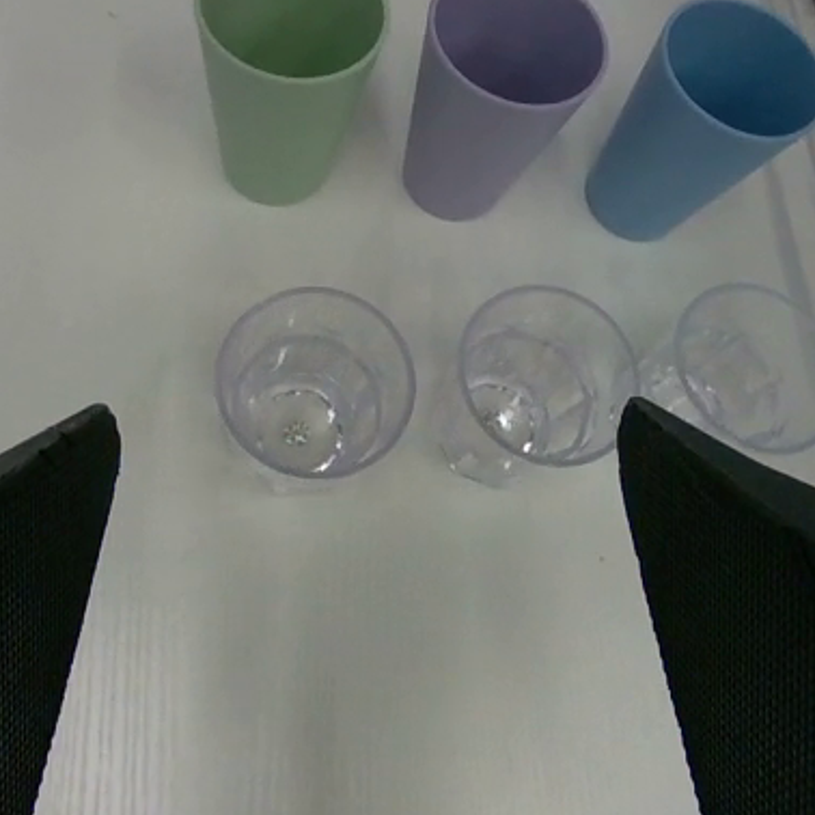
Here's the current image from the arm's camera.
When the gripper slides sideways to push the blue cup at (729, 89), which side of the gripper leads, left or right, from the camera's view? right
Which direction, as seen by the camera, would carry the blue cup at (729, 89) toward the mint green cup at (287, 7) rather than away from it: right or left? left
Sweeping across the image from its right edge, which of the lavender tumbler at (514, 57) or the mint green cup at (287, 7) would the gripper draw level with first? the lavender tumbler
